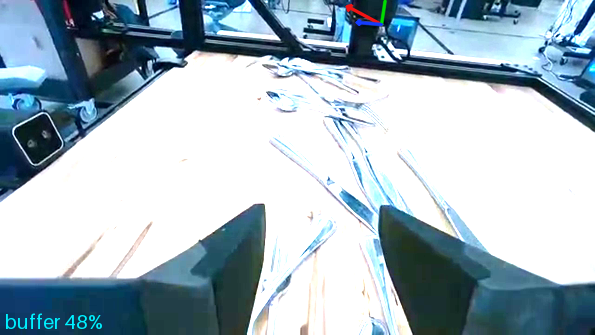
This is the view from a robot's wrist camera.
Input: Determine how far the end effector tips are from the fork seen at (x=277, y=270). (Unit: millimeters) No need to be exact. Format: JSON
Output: {"result_mm": 140}
